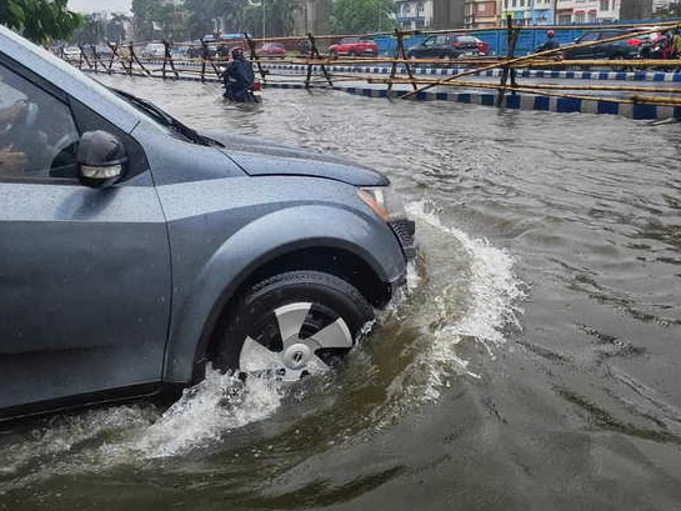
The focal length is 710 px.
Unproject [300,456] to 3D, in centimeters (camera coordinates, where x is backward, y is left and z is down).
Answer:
(-253, 14, 70)

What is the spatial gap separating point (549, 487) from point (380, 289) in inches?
40.6

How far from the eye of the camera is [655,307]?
3788 mm

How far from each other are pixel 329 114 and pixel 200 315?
1244cm

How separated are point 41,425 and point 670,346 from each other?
272cm

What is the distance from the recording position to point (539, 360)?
3239mm

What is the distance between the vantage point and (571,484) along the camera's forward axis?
7.83ft

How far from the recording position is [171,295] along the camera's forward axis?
2.40 meters

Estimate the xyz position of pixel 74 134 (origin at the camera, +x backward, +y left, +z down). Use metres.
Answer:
(-2.32, 0.89, -0.40)

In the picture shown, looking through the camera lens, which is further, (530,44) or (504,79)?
(530,44)

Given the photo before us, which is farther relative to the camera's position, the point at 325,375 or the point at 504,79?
the point at 504,79

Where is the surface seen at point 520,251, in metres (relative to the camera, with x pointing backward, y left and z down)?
(-4.85, -1.22, -0.03)

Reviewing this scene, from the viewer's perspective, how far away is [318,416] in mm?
2761

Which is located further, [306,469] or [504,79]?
[504,79]

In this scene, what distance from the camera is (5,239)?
2082 mm

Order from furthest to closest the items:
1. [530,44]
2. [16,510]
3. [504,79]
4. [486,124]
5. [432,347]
[530,44] > [504,79] > [486,124] > [432,347] > [16,510]

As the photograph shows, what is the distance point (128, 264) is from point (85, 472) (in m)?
0.72

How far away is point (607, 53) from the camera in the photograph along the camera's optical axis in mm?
25070

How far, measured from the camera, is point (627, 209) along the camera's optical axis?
5.82 meters

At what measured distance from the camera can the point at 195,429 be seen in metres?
2.59

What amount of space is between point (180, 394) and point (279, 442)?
398mm

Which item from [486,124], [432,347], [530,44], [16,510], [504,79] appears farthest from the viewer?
[530,44]

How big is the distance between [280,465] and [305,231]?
2.73 ft
